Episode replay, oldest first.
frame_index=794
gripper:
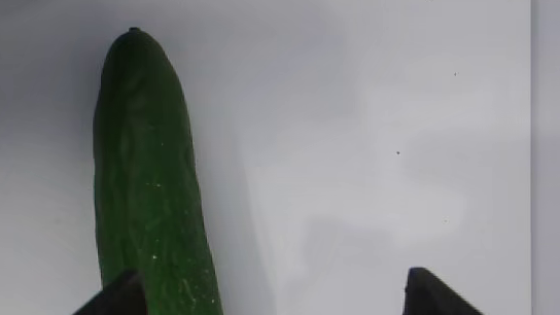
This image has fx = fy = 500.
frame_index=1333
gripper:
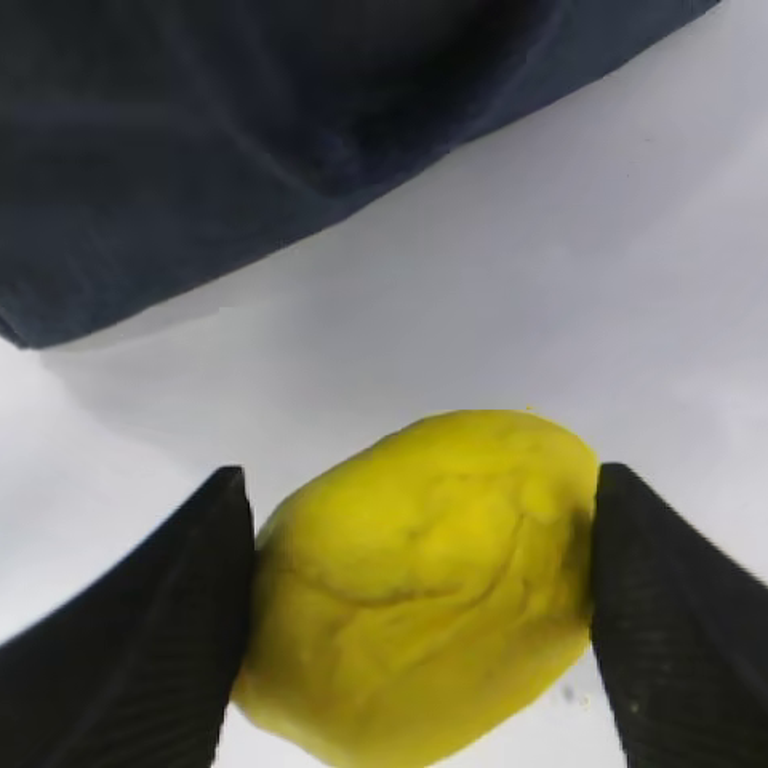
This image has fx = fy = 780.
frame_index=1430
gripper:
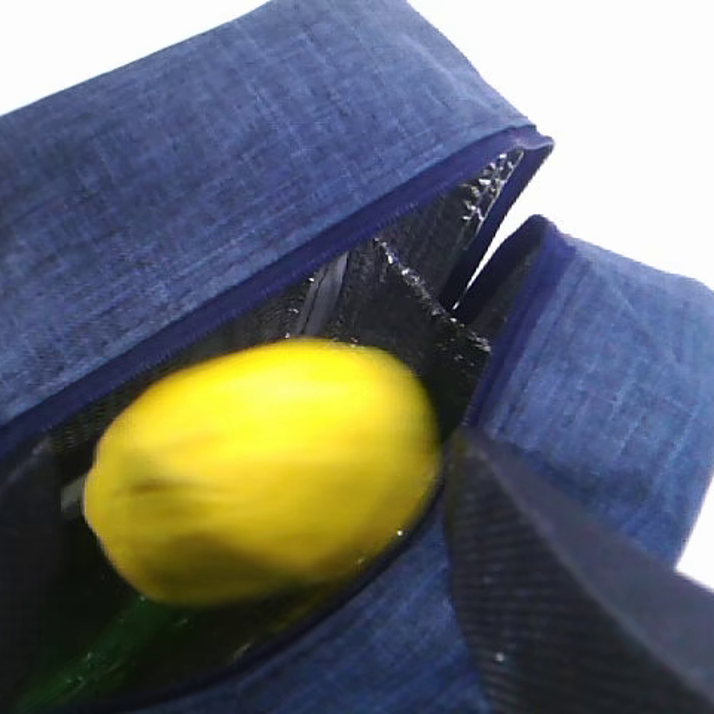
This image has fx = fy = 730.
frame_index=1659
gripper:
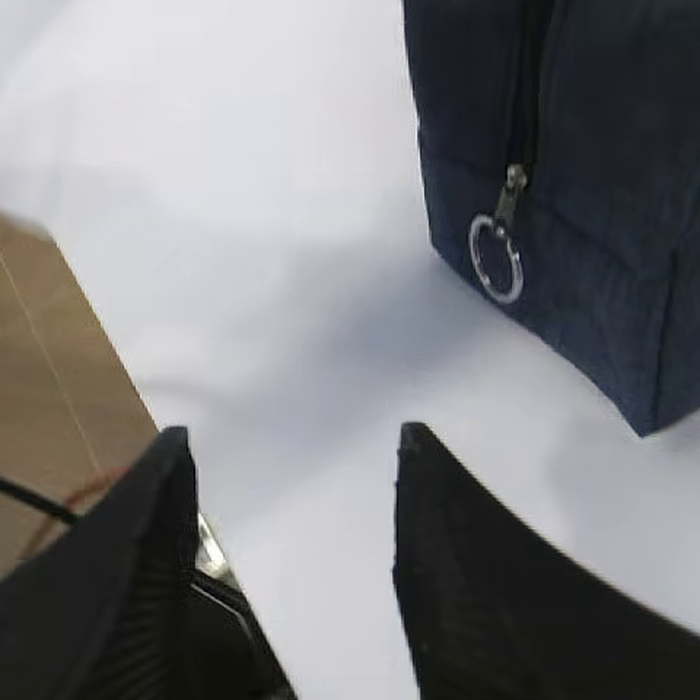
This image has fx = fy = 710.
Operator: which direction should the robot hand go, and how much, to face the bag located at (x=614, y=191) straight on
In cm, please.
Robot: right by 9 centimetres, up by 3 centimetres
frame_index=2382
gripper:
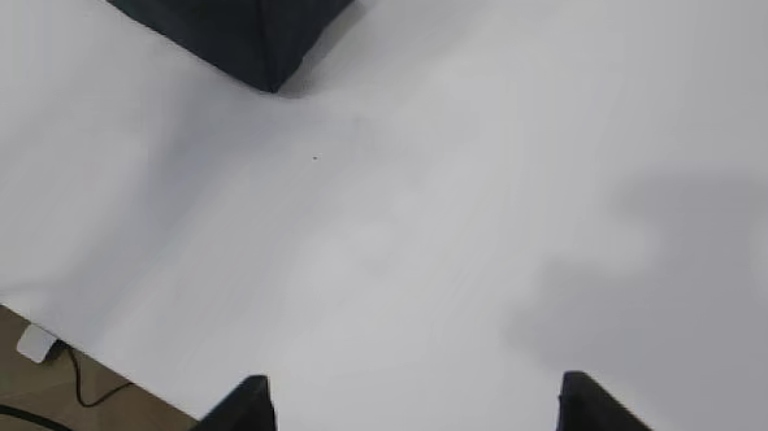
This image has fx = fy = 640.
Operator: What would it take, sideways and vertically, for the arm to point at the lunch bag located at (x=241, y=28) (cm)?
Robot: left by 11 centimetres, up by 5 centimetres
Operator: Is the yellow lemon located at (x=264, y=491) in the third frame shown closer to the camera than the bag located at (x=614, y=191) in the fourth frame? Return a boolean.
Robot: true
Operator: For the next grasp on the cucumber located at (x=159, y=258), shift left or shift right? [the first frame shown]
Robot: left
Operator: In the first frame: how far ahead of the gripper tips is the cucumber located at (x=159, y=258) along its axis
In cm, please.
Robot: about 5 centimetres
